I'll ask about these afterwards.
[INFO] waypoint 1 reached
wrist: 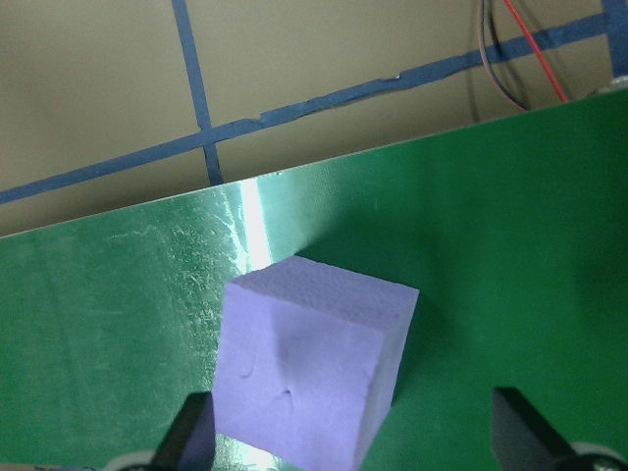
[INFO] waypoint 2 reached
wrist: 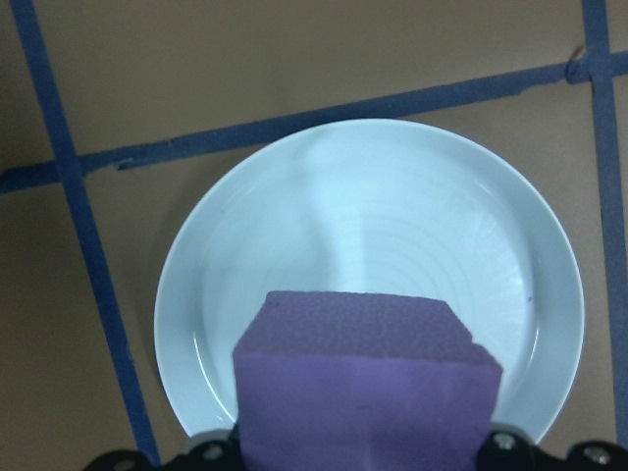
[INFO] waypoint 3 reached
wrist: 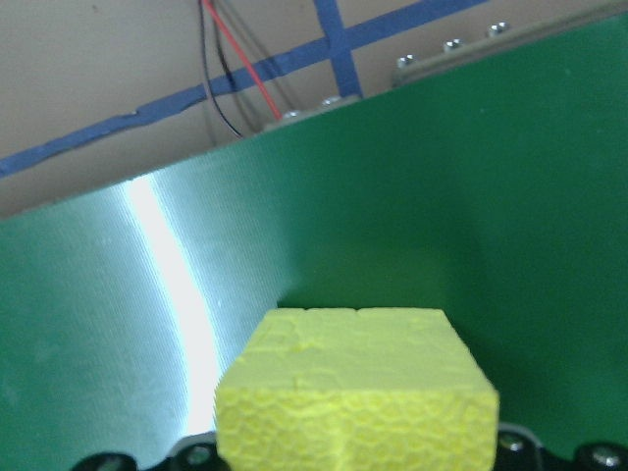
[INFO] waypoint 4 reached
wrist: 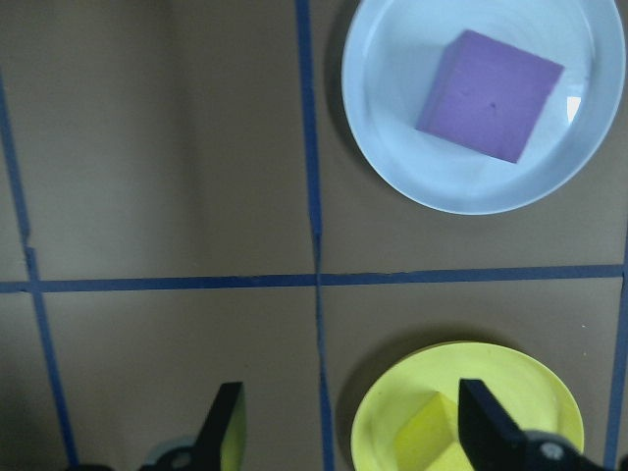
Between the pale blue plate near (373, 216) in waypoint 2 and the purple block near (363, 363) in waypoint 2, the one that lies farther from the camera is the pale blue plate.
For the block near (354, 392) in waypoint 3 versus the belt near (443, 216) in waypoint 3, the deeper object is the belt.
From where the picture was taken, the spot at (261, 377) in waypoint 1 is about 164 mm away.
